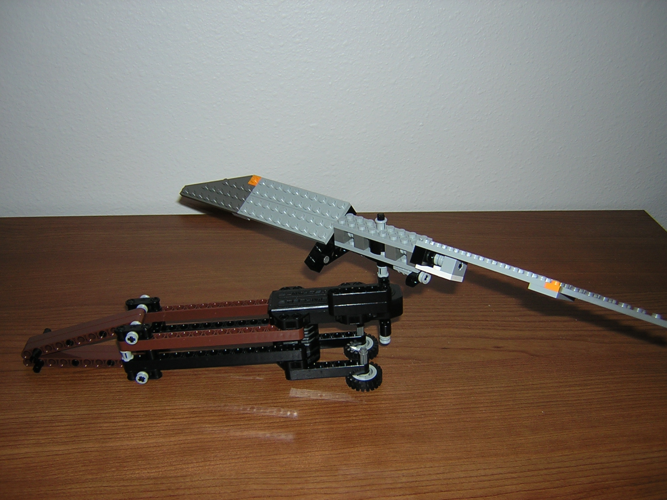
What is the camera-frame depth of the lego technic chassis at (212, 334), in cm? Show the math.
Edges: (23, 361), (390, 334)
Actual span across the line of sight ~ 23.9 cm
Span in pixels = sqrt((390 - 23)**2 + (361 - 334)**2) = 368 px
Focal length ~ 690 px
Distance from the camera = focal length * actual span / span in pixels = 690 * 23.9 / 368 = 44.8 cm
